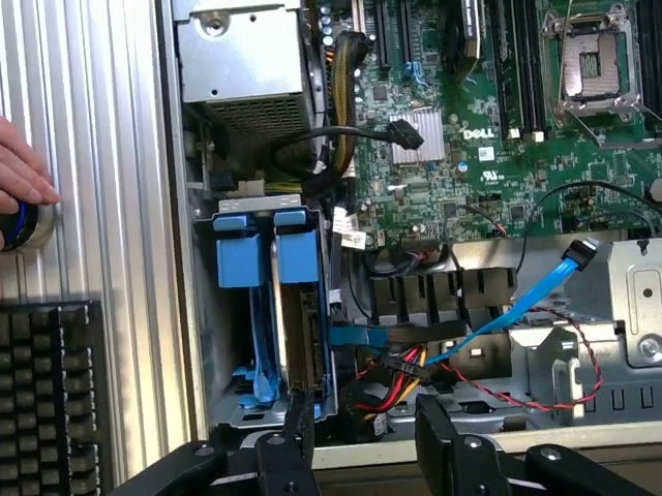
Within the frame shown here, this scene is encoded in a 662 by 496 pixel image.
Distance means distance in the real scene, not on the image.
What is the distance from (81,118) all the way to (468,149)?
362 mm

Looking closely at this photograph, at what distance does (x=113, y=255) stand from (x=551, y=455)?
0.39m

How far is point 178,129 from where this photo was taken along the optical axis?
0.21 meters

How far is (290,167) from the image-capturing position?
0.34 metres

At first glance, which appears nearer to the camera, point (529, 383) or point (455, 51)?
point (529, 383)

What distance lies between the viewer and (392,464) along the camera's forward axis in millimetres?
207

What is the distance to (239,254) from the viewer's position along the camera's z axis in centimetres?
22.1

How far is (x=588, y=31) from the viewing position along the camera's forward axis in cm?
35.1

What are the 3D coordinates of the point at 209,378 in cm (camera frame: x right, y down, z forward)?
(-7.1, 7.4, 23.8)

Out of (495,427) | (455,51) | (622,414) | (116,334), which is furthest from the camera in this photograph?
(116,334)

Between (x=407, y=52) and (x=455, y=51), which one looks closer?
(x=455, y=51)

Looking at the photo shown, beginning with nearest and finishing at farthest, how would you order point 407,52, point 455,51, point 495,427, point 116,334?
point 495,427 < point 455,51 < point 407,52 < point 116,334

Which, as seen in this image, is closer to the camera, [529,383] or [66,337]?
[529,383]

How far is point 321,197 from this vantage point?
0.33 m

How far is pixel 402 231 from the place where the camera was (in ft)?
1.17

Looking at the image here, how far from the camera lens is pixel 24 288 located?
0.39 m

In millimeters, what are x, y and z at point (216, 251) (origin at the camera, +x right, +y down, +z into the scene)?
(-67, -1, 239)

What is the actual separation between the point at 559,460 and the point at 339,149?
22.8 centimetres

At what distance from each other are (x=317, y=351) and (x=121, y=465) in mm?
287

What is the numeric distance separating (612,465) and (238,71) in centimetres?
27.9

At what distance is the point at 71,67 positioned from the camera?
1.264 feet

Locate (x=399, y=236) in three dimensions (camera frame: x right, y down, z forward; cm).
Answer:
(6.1, -1.5, 35.8)

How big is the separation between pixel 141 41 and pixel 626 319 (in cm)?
46.7
